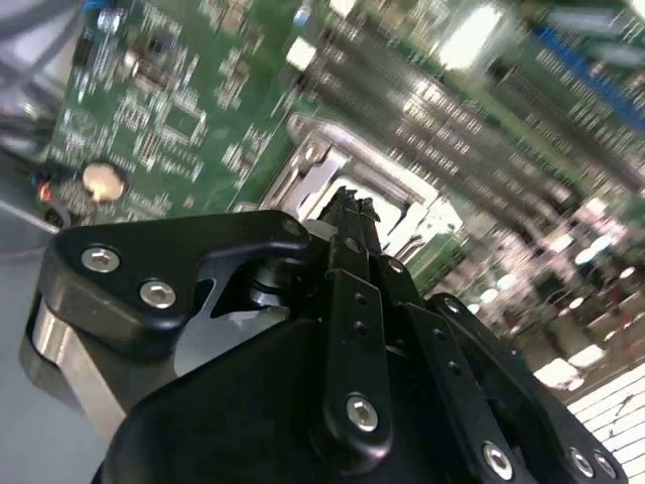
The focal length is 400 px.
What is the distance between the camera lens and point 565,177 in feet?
0.620

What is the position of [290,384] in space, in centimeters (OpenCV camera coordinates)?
(-0.5, 2.5, 7.0)

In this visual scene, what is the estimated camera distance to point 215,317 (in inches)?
3.94

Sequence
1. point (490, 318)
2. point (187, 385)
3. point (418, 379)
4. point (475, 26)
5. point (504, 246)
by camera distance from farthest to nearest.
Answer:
1. point (490, 318)
2. point (504, 246)
3. point (475, 26)
4. point (418, 379)
5. point (187, 385)

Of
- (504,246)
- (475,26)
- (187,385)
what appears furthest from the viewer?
(504,246)

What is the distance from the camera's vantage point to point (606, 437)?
8.00 inches

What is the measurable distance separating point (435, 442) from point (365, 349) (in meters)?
0.020

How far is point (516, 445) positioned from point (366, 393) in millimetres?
45

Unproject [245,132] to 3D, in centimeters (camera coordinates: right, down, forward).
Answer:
(-3.5, -5.0, 18.7)

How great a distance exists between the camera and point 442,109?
0.570ft

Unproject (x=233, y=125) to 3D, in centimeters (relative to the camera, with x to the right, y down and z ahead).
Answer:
(-4.0, -5.3, 18.5)

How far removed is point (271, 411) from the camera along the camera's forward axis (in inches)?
2.50

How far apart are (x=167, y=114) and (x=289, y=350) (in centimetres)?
14.8

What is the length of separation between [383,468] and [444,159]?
0.153 m

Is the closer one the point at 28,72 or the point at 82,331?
the point at 82,331

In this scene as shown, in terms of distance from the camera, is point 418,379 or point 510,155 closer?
point 418,379

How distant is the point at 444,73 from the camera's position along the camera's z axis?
0.166 meters

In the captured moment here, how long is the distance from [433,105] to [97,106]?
0.153 meters

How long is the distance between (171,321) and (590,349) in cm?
23.0

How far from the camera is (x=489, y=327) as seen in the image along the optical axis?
24.5 cm

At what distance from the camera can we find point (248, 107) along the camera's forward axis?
0.591 ft

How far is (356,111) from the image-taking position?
6.97 inches

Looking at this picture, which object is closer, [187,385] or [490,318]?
[187,385]
